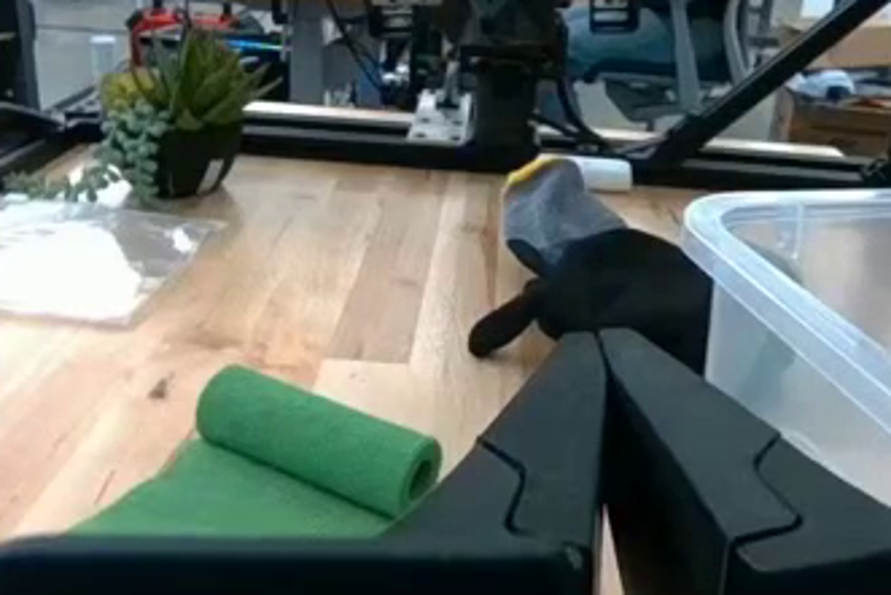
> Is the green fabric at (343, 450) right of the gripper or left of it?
Left.
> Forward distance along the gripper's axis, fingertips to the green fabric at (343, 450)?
21 centimetres.
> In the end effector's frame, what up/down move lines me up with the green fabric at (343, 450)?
16 centimetres down.
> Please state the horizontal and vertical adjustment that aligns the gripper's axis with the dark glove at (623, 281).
4 centimetres right, 14 centimetres down.
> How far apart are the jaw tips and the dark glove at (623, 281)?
37 centimetres.
